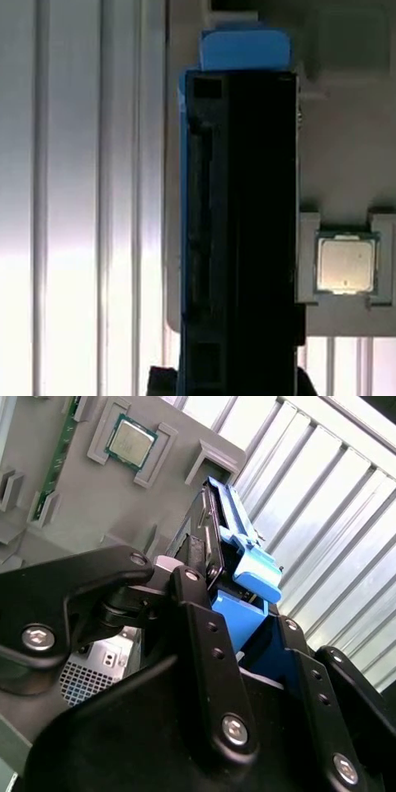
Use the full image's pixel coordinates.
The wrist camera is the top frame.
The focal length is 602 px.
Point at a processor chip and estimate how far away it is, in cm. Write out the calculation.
Location: (346, 264)
Endpoints: (345, 293), (347, 234)
Apparent span = sqrt((347 - 345)^2 + (293 - 234)^2) = 59 px
Actual span: about 3.4 cm
Depth = focal length * actual span / apparent span = 602 * 3.4 / 59 = 34.7 cm
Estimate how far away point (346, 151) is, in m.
0.355
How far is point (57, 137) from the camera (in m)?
0.366
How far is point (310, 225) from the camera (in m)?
0.346
